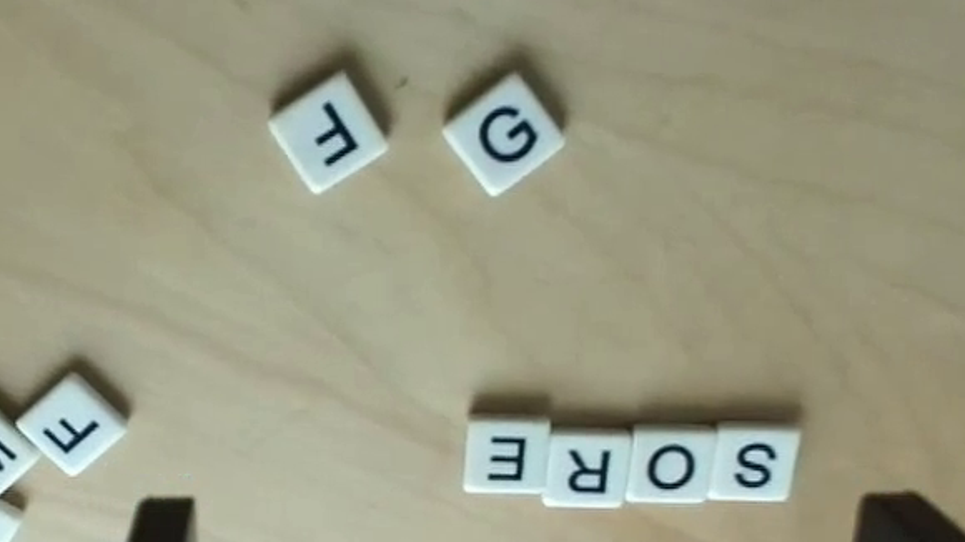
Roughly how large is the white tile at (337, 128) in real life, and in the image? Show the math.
Real span ≈ 1.9 cm
Edge pixels: (288, 159), (367, 110)
Apparent span = √((367 − 288)² + (159 − 110)²) = 93 px
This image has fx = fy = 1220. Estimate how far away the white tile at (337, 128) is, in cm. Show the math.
Depth = focal length × real span / apparent span = 1220 × 1.9 / 93 = 24.9 cm
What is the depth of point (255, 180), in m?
0.258
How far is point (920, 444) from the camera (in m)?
0.278
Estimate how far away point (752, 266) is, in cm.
26.2
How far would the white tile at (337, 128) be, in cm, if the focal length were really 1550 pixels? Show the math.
Depth = focal length × real span / apparent span = 1550 × 1.9 / 93 = 31.7 cm
